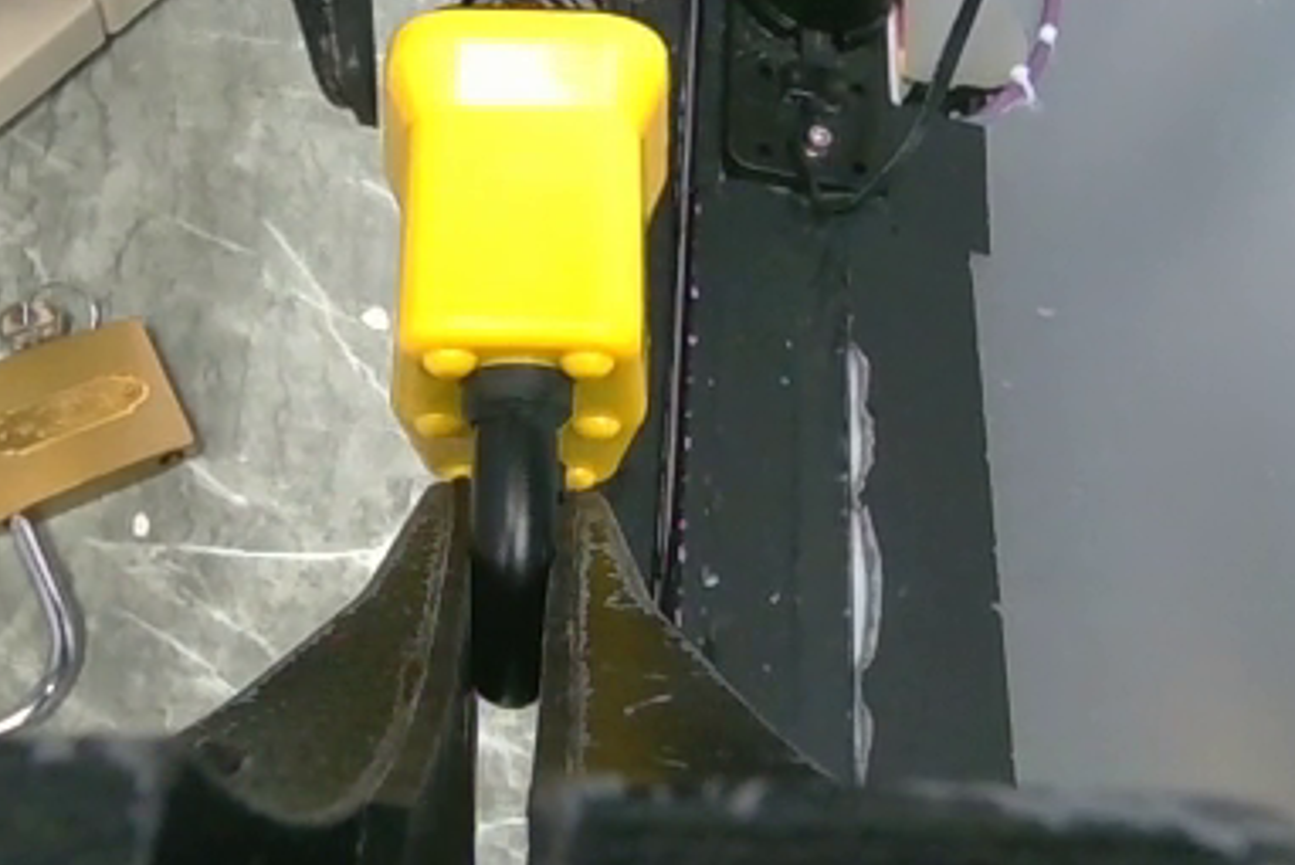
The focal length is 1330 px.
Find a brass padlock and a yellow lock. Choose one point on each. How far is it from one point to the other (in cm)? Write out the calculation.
Brass padlock: at (72, 415), depth ≈ 41.4 cm
Yellow lock: at (527, 117), depth ≈ 12.5 cm
Gap in the image plane ≈ 16.0 cm
Depth gap = 41.4 - 12.5 = 28.9 cm
Straight-line distance = √(gap in the image plane² + depth gap²) = √(16.0² + 28.9²) = 33.0 cm
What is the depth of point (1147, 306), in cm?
53.5
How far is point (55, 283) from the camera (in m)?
0.449
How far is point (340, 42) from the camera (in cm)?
14.3
